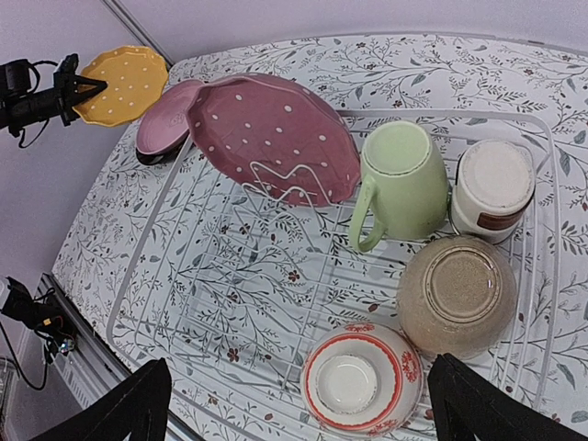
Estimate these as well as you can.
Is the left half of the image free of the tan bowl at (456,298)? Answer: yes
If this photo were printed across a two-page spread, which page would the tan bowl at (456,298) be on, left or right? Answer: right
